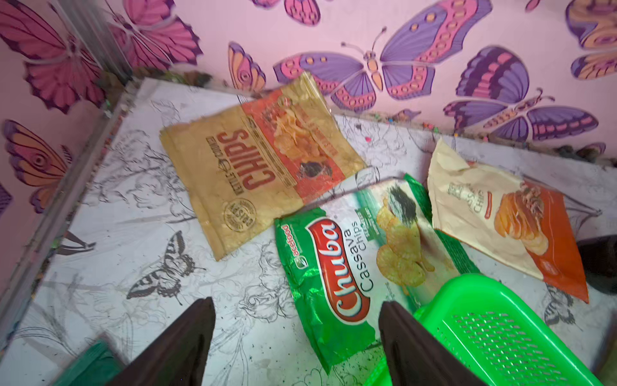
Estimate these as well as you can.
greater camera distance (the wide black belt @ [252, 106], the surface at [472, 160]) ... No wide black belt visible.
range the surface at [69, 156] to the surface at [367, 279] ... 51 cm.
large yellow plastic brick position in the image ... Large yellow plastic brick not found.
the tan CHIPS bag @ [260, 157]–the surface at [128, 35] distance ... 28 cm.
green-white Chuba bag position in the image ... [354, 261]
